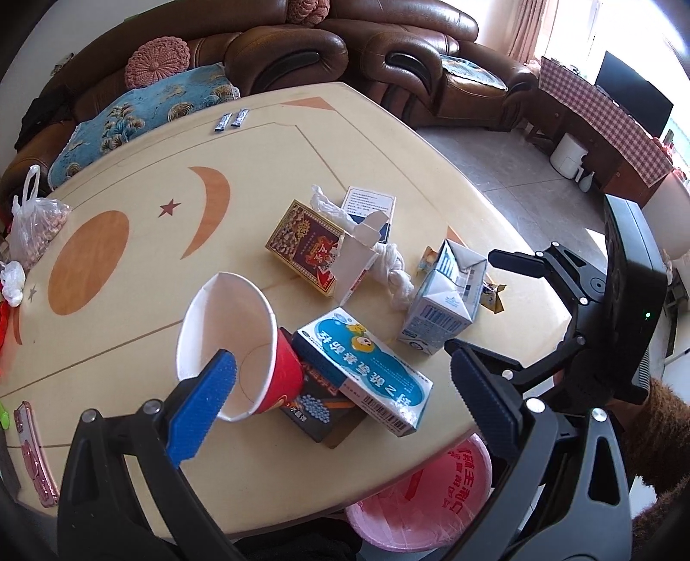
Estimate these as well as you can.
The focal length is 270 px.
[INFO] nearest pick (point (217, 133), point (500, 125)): Point (217, 133)
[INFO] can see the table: True
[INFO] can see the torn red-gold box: True
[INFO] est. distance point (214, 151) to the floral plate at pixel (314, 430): Not in the image
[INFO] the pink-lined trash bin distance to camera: 0.429 m
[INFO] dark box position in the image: (318, 410)
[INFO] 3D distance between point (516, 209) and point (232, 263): 1.314 m
